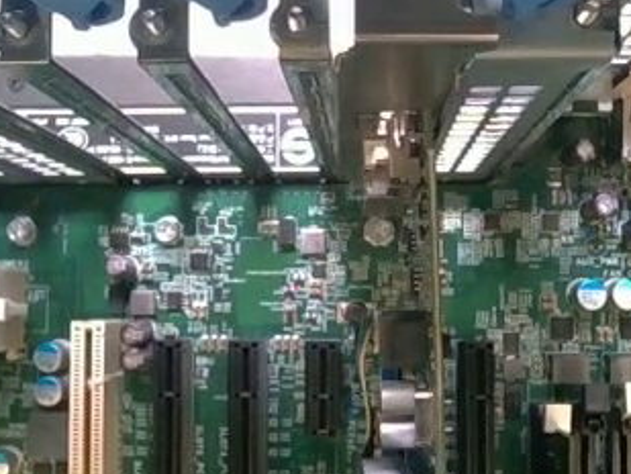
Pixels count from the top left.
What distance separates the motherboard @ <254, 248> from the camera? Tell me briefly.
224 millimeters or so.
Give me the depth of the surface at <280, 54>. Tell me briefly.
Around 116 millimeters.
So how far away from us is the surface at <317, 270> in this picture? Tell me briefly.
222 millimeters.
